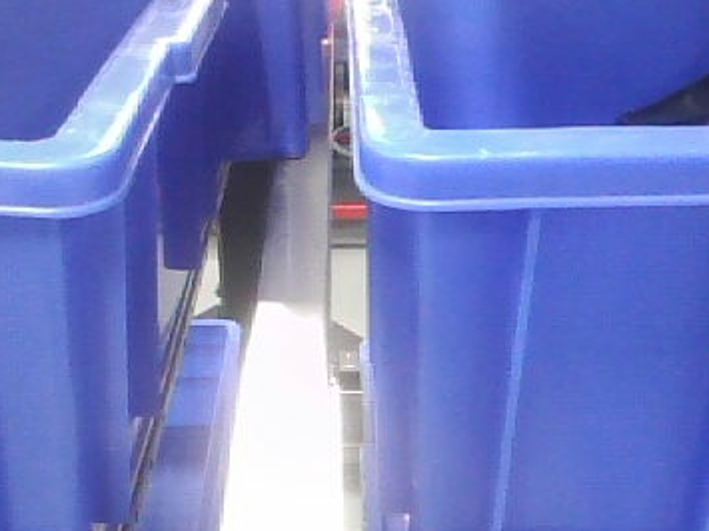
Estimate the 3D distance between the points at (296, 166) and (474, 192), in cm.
41.3
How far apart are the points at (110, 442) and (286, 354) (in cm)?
12.9
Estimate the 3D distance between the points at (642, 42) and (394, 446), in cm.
46.5
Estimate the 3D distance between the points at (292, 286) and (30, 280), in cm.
23.8
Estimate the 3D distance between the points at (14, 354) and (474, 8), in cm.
49.1
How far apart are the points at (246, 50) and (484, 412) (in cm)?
37.8
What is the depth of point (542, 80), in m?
0.688
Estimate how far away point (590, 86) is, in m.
0.693
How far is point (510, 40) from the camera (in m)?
0.675
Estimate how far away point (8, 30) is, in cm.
56.1
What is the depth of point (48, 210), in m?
0.249
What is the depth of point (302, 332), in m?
0.465
